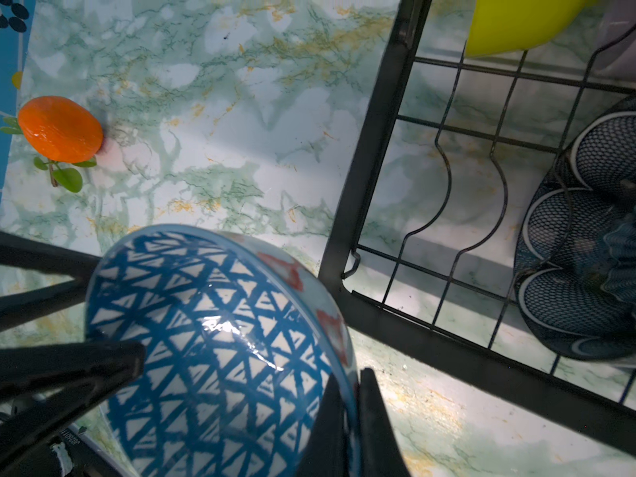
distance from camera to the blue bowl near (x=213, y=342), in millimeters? 145 mm from the camera.
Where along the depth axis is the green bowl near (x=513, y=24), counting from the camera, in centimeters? It's roughly 11.9 cm from the lens.
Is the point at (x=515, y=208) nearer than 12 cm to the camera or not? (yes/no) no
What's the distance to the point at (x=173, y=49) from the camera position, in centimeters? The point at (x=173, y=49) sits about 29.4 cm away.
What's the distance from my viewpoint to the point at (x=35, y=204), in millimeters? Approximately 376 mm.
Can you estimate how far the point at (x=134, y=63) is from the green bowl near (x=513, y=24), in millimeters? About 368 mm, straight-line.
